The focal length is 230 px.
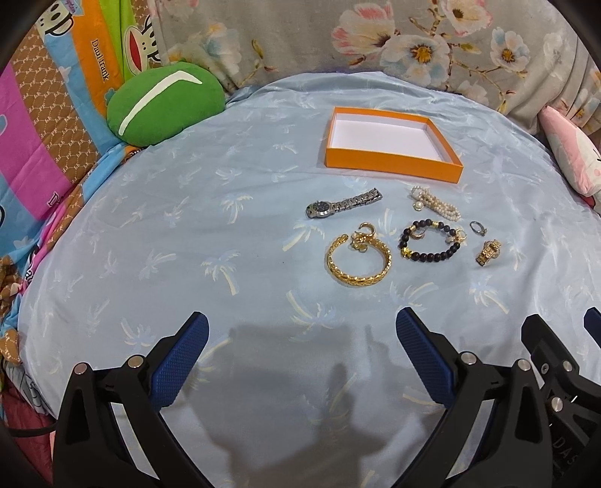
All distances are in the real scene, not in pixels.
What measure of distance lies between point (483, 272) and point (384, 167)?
0.624 ft

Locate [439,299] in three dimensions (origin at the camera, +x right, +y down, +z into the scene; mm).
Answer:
(123, 50, 174)

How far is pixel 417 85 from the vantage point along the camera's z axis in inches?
20.33

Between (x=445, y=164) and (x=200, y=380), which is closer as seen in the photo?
(x=200, y=380)

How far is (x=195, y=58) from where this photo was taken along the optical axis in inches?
19.84

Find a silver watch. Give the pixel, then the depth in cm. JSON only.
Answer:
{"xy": [339, 205], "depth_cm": 25.5}

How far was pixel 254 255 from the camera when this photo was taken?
0.731ft

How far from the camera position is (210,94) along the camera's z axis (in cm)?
52.9

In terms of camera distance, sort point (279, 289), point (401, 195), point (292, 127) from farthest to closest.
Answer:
point (292, 127) > point (401, 195) > point (279, 289)

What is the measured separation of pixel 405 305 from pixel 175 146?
1.736 ft

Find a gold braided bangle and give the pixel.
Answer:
(358, 259)

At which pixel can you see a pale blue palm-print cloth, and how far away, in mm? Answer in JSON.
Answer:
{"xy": [188, 233], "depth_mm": 252}

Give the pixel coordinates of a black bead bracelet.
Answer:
(431, 242)

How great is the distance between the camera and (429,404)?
0.12 m

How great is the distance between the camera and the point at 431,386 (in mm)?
67

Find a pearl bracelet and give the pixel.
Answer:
(435, 204)

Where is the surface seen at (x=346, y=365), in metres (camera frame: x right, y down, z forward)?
(0.033, 0.089, 0.150)

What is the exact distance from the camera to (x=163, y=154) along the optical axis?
42.2 cm

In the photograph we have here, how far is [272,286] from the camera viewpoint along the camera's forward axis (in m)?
0.20

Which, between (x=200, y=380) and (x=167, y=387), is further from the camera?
(x=200, y=380)

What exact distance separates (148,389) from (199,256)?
0.609 feet

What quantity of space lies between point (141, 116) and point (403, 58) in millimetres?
734
